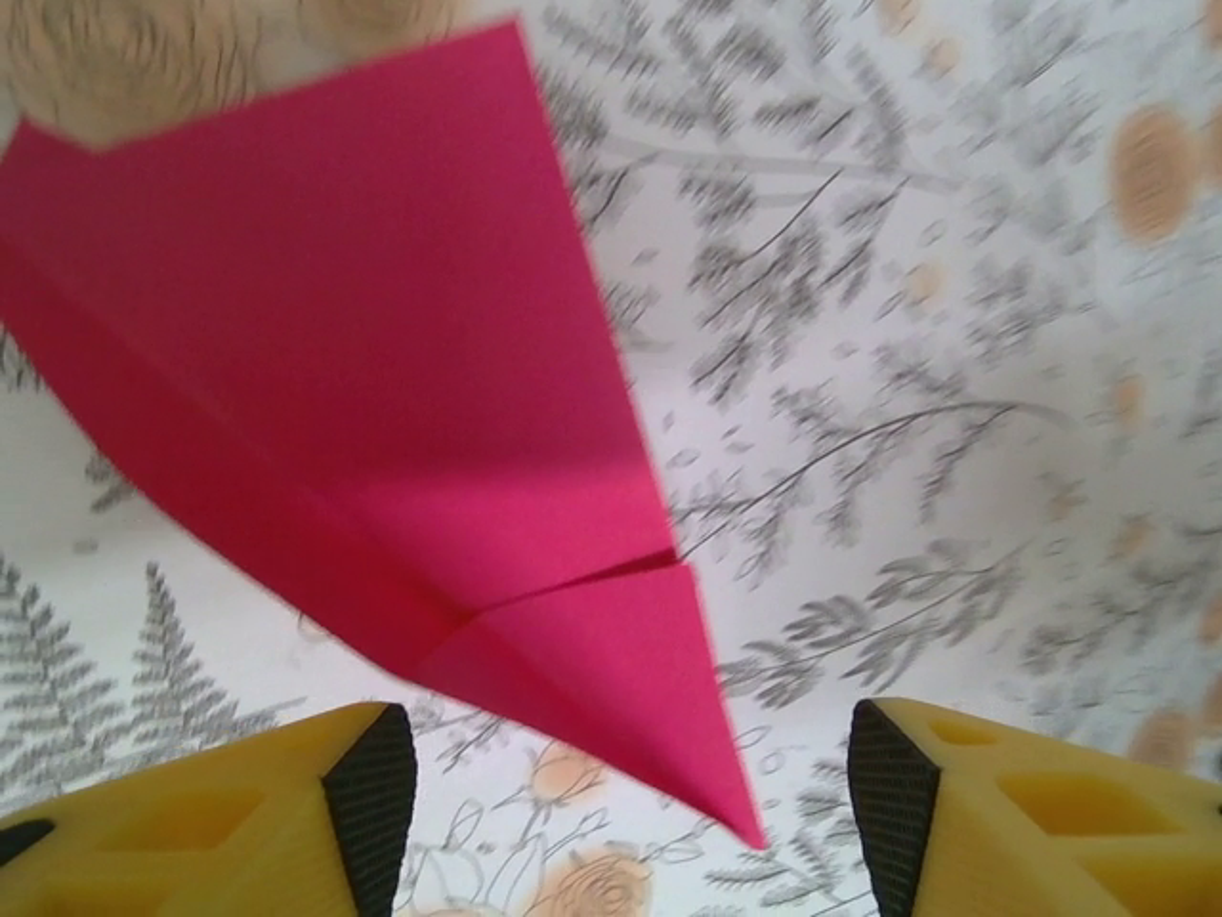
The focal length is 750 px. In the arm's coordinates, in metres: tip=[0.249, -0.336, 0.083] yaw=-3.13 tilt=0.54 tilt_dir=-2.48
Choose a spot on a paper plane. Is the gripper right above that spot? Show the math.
Paper plane: pixel (384, 383)
Where the gripper would land: (490, 590)
Offset right in the picture ≈ -0.019 m
Offset up in the picture ≈ 0.043 m
Picture right, in the arm's axes = (cos(yaw), sin(yaw)) = (cos(-3.13), sin(-3.13)) = (-1.000, -0.012)
Picture up, in the arm's axes = (-sin(yaw), cos(yaw)) = (0.012, -1.000)
Move = offset right × picture right + offset up × picture up = -0.019 × (-1.000, -0.012) + 0.043 × (0.012, -1.000) = (0.020, -0.043) m
Target = tip + move = (0.249, -0.336) + (0.020, -0.043) = (0.269, -0.379) m
Distance to move = √(0.020² + (-0.043)²) = 0.047 m
Lined up (within 0.02 m)? 0.047 ≥ 0.02, so no
